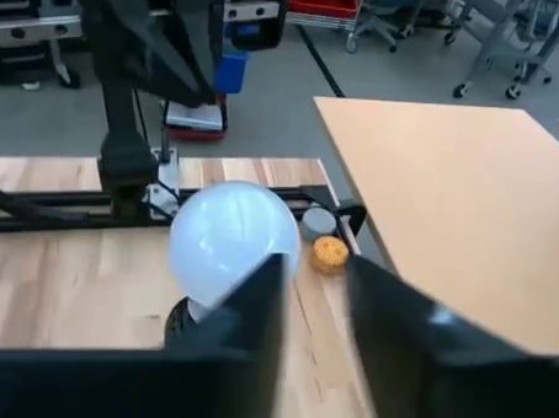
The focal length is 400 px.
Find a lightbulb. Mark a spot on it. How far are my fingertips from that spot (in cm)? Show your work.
Where the fingertips would meet: at (318, 267), depth ≈ 10.9 cm
Lightbulb: at (234, 223), depth ≈ 16.2 cm
Ahead = object depth − fingertip depth = 16.2 − 10.9 = 5.3 cm
Right of the fingertips ≈ -2.9 cm
Down from the fingertips ≈ -0.9 cm
Distance = √(ahead² + right² + down²) = √(5.3² + (-2.9)² + (-0.9)²) = 6.1 cm
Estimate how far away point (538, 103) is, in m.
3.320
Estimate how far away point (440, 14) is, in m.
3.837
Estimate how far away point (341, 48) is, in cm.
347.3
